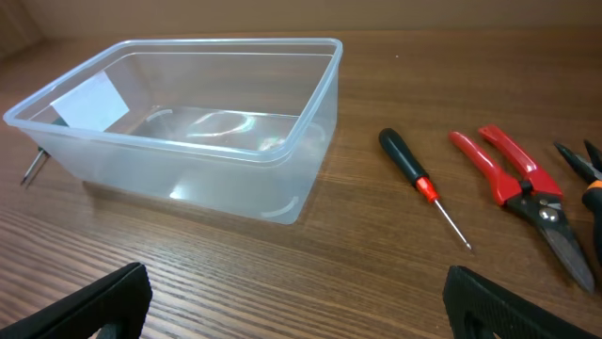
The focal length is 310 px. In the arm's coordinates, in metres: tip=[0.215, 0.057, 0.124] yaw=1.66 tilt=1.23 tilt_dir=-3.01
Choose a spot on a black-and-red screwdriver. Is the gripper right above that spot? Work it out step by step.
Black-and-red screwdriver: pixel (410, 162)
Going straight down, the gripper lands: below the picture
Offset right in the picture: about 0.091 m
Offset up in the picture: about 0.169 m
Picture right, in the arm's axes = (cos(yaw), sin(yaw)) = (cos(1.66), sin(1.66)) = (-0.089, 0.996)
Picture up, in the arm's axes = (-sin(yaw), cos(yaw)) = (-0.996, -0.089)
Move = offset right * picture right + offset up * picture up = 0.091 * (-0.089, 0.996) + 0.169 * (-0.996, -0.089) = (-0.176, 0.076) m
Target = tip + move = (0.215, 0.057) + (-0.176, 0.076) = (0.039, 0.133) m
Length of the move = sqrt((-0.176)^2 + 0.076^2) = 0.192 m
Lined up (within 0.02 m)? 0.192 >= 0.02, so no
